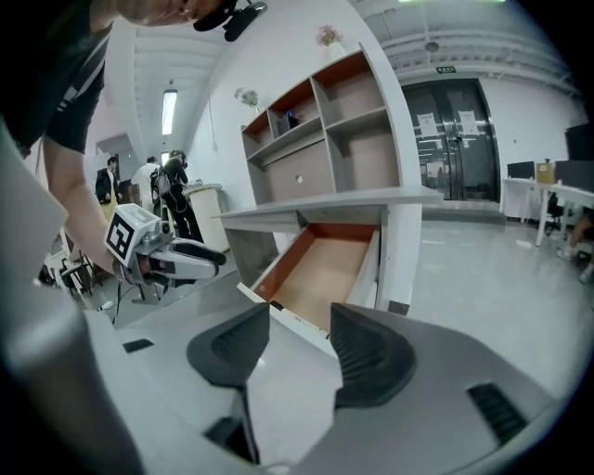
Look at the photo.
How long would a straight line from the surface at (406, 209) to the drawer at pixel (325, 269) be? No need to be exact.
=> 13in
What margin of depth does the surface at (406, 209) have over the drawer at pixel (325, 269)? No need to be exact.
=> 5in
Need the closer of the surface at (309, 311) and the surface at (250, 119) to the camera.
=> the surface at (309, 311)
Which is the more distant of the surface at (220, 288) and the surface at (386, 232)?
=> the surface at (220, 288)
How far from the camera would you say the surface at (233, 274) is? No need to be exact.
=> 29in
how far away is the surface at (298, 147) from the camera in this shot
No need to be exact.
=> 18in
